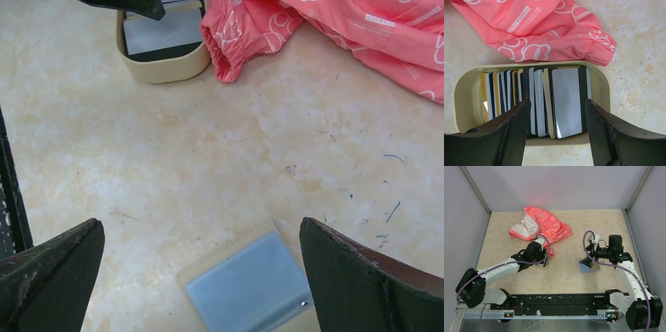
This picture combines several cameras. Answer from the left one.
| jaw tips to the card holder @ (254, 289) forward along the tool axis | 1.3 in |
